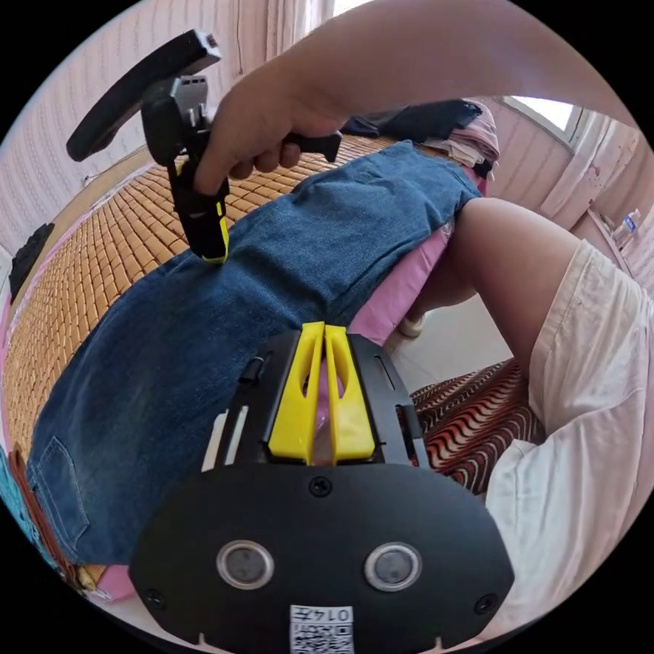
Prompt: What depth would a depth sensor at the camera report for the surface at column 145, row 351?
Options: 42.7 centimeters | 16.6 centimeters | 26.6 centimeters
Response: 16.6 centimeters

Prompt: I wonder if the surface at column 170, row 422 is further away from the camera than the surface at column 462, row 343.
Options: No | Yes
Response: No

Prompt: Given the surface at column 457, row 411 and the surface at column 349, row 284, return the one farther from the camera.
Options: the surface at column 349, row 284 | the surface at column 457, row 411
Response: the surface at column 457, row 411

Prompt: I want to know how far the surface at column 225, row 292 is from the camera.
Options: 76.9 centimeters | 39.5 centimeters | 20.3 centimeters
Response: 20.3 centimeters

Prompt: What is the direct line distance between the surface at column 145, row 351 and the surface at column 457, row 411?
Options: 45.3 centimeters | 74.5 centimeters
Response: 45.3 centimeters

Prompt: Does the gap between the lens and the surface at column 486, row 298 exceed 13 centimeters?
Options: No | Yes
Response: Yes

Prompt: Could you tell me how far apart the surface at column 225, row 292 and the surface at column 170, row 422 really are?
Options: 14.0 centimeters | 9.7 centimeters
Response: 14.0 centimeters

